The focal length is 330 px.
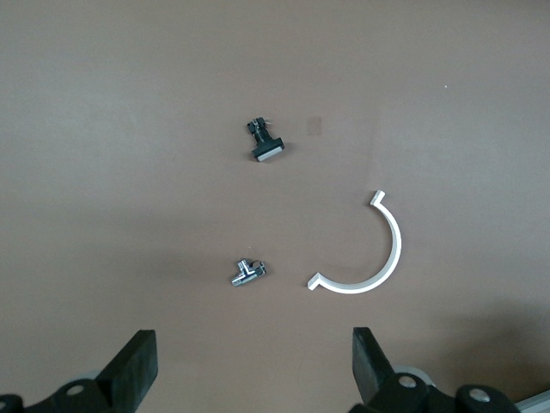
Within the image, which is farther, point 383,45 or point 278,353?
point 278,353

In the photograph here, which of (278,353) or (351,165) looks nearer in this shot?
(351,165)

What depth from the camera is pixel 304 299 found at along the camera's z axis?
1.835 feet

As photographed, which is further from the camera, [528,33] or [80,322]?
[80,322]

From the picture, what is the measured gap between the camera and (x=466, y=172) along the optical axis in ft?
1.74

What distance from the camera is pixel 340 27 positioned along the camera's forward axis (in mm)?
516

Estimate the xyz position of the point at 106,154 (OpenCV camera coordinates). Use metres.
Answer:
(-0.283, -0.093, 0.548)

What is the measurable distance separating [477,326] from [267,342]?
354mm

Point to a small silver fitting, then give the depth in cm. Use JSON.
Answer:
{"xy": [247, 273], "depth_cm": 53.8}

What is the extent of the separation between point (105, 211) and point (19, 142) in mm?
182

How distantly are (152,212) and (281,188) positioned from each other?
21.9cm

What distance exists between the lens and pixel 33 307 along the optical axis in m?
0.57

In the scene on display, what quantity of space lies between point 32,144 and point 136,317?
33.7 centimetres

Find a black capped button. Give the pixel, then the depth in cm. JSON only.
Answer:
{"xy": [265, 142], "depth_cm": 51.2}

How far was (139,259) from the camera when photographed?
563 millimetres

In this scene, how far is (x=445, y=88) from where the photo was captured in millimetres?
519

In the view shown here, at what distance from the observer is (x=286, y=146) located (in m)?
0.54

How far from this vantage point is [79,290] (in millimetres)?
571

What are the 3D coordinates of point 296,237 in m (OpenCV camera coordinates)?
(0.032, 0.045, 0.550)

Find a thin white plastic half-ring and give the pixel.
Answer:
(396, 246)
